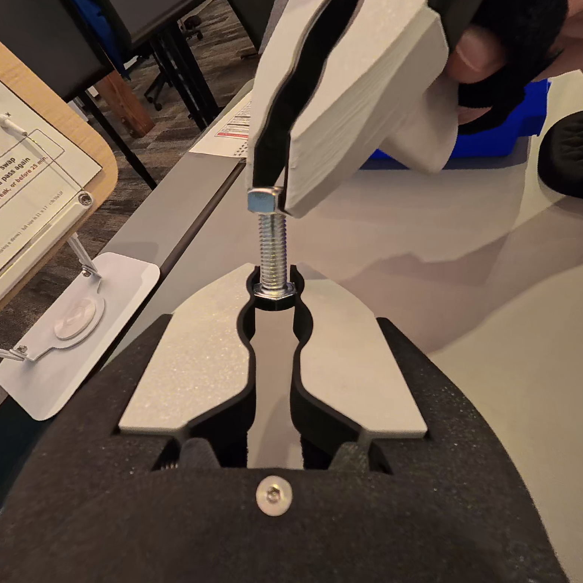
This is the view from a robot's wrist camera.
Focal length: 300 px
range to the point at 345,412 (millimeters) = 68
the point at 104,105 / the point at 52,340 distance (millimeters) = 4602
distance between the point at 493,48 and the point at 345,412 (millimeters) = 106
